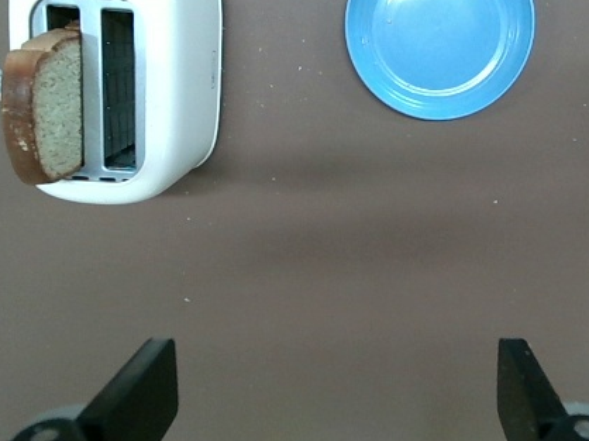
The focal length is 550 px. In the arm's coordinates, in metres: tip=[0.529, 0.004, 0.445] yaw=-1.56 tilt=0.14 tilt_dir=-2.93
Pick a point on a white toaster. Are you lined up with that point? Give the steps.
White toaster: pixel (117, 69)
Going straight down, the gripper lands at: (352, 108)
Gap right in the image: about -0.196 m
Gap up in the image: about 0.060 m
Image right, in the arm's axes = (cos(yaw), sin(yaw)) = (cos(-1.56), sin(-1.56)) = (0.011, -1.000)
Image up, in the arm's axes = (-sin(yaw), cos(yaw)) = (1.000, 0.011)
Move = gap right * image right + gap up * image up = -0.196 * (0.011, -1.000) + 0.060 * (1.000, 0.011) = (0.058, 0.197) m
Goal = tip + move = (0.529, 0.004) + (0.058, 0.197) = (0.587, 0.201) m
Length of the move = sqrt(0.058^2 + 0.197^2) = 0.205 m
Lined up (within 0.02 m)? 0.205 >= 0.02, so no
